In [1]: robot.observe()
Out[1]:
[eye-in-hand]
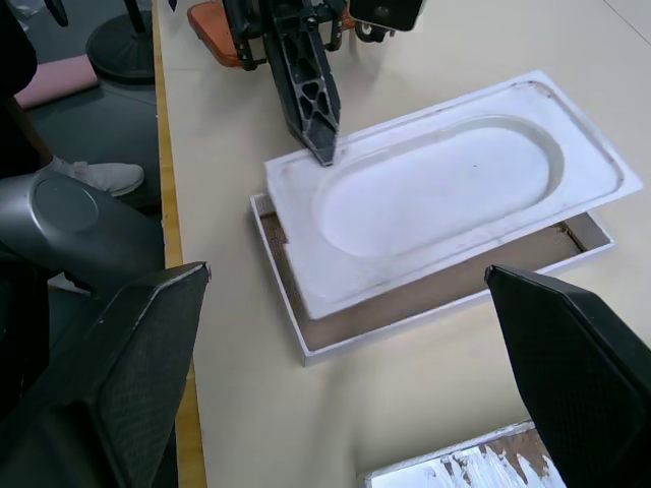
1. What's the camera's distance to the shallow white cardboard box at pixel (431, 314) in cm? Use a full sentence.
The camera is 19.4 centimetres from the shallow white cardboard box at pixel (431, 314).
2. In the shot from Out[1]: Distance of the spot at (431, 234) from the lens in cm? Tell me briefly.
Around 19.8 centimetres.
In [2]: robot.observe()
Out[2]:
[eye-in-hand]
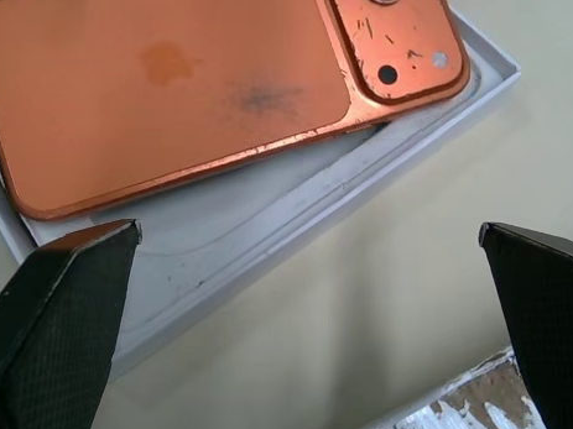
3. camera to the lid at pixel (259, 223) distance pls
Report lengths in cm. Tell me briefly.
I'd estimate 16.4 centimetres.
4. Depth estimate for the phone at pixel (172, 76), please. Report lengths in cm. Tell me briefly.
The depth is 14.9 centimetres.
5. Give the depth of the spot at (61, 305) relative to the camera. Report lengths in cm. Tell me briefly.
Somewhere near 6.6 centimetres.
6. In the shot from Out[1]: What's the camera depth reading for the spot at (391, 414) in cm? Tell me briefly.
18.4 centimetres or so.
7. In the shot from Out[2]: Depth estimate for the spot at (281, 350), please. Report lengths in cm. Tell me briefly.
Roughly 15.6 centimetres from the viewpoint.
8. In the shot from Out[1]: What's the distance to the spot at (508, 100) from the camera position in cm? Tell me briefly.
Approximately 21.7 centimetres.
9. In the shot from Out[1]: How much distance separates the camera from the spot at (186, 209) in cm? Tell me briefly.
Its depth is about 25.0 centimetres.
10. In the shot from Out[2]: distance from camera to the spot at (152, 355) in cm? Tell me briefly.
Around 15.6 centimetres.
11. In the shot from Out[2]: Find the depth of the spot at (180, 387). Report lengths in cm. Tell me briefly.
15.2 centimetres or so.
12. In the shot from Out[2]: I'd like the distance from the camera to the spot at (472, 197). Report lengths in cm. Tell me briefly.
It's about 17.3 centimetres away.
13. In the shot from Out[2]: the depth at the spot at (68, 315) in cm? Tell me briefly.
Looks like 6.8 centimetres.
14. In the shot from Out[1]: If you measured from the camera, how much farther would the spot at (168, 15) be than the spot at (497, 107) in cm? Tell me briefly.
Depth difference is 14.1 centimetres.
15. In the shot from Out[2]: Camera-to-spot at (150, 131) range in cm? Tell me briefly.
Depth: 14.6 centimetres.
